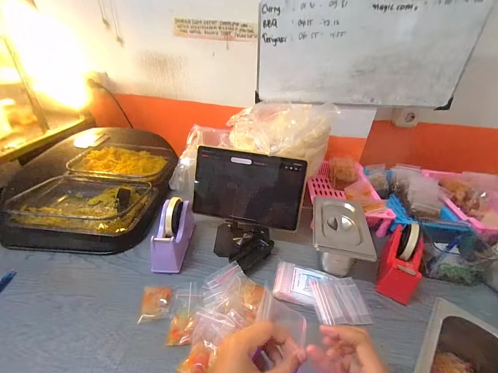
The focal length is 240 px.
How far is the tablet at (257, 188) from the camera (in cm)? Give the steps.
Edges: (194, 180), (303, 197)
Actual span ≈ 25.4 cm
Span in pixels = √((303 − 194)² + (197 − 180)²) = 110 px
Depth = focal length × actual span / span in pixels = 240 × 25.4 / 110 = 55.4 cm
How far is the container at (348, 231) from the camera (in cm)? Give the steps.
Edges: (344, 200), (344, 276)
Actual span ≈ 17.1 cm
Span in pixels = 276 − 200 = 76 px
Depth = focal length × actual span / span in pixels = 240 × 17.1 / 76 = 54.0 cm
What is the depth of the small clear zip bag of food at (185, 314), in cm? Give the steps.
Edges: (190, 282), (178, 345)
Actual span ≈ 11.6 cm
Span in pixels = √((190 − 178)² + (345 − 282)²) = 64 px
Depth = focal length × actual span / span in pixels = 240 × 11.6 / 64 = 43.5 cm
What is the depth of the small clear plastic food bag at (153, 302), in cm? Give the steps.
Edges: (156, 286), (156, 319)
Actual span ≈ 6.3 cm
Span in pixels = 319 − 286 = 33 px
Depth = focal length × actual span / span in pixels = 240 × 6.3 / 33 = 45.8 cm
